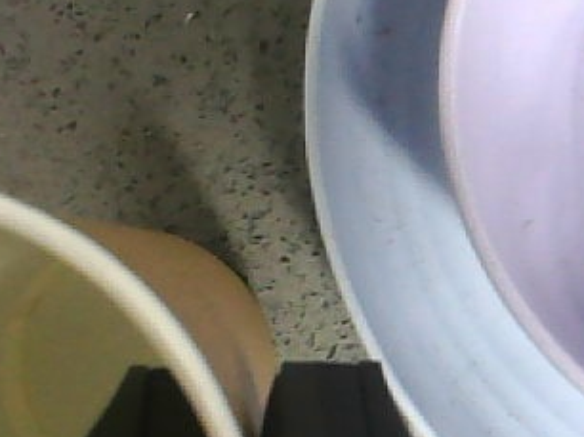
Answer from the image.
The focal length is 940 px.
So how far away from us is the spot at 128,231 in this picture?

Approx. 203 mm

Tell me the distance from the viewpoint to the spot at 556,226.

Approx. 204 mm

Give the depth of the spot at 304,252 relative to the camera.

Approx. 230 mm

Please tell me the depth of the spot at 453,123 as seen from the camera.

Approx. 162 mm

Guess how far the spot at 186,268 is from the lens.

Approx. 191 mm

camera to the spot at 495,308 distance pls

Approx. 215 mm

